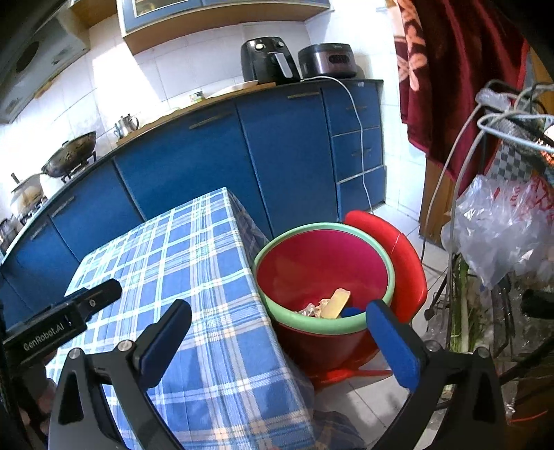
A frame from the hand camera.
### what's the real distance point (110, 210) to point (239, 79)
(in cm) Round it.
98 cm

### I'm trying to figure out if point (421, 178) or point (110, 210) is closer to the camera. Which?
point (110, 210)

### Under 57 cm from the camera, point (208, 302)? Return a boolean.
true

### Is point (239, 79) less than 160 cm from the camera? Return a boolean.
true

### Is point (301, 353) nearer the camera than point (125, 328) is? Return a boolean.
false

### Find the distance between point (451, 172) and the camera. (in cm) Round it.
61 cm

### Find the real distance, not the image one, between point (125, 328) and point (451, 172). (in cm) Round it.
109 cm

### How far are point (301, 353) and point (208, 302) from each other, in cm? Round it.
20 cm

